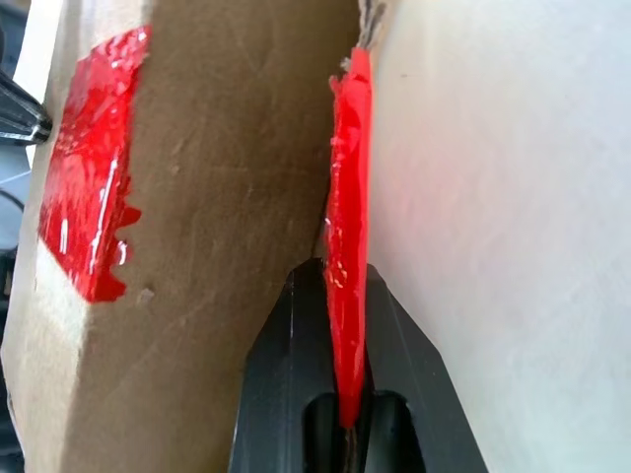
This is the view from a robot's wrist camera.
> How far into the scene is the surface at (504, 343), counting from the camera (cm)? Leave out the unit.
8.3
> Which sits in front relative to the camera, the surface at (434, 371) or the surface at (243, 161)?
surface at (434, 371)
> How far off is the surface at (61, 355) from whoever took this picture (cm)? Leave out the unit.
8.5
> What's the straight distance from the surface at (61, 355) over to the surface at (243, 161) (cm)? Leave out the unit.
5.8
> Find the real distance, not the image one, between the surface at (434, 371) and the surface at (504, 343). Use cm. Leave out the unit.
3.2
